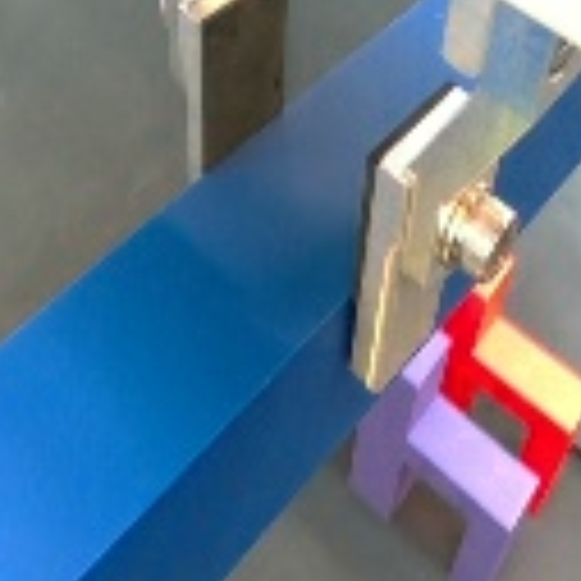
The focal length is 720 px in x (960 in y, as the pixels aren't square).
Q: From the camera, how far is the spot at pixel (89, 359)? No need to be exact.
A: 13 cm
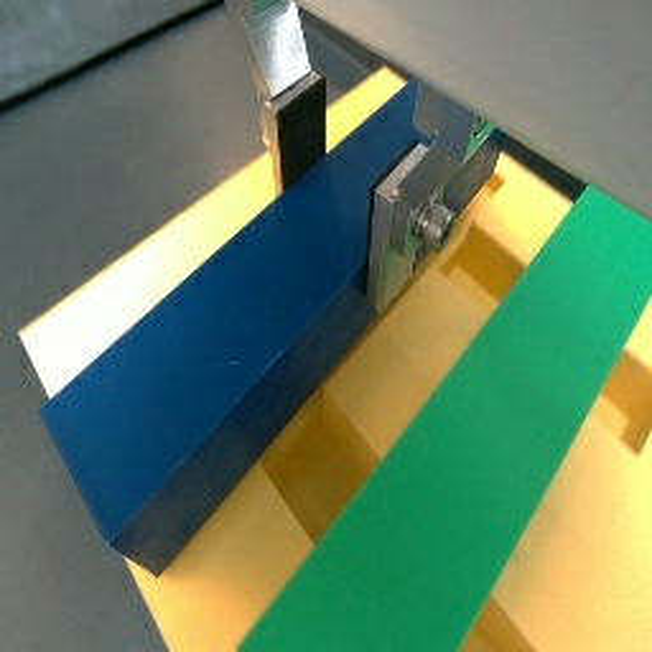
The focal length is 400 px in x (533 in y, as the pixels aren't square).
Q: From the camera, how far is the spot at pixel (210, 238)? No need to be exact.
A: 19 cm
